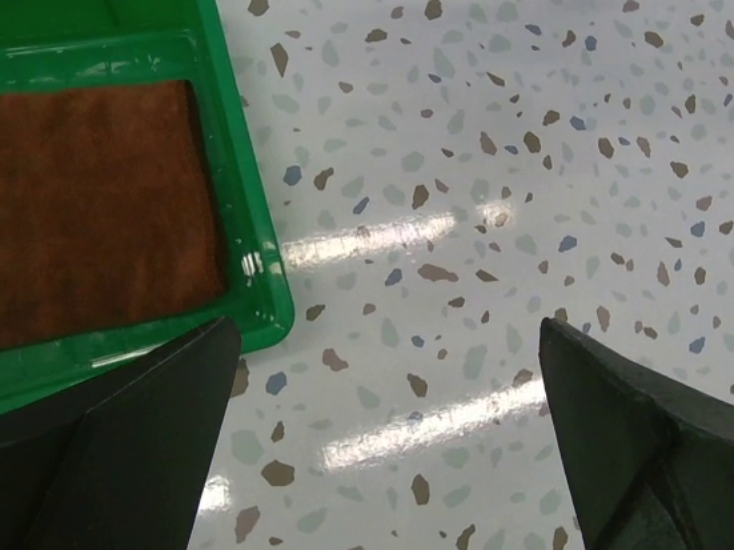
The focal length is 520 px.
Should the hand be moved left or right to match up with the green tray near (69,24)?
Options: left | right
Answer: left
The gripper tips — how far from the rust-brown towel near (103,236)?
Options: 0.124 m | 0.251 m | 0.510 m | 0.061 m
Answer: 0.251 m
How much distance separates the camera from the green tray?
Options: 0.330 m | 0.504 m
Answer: 0.330 m
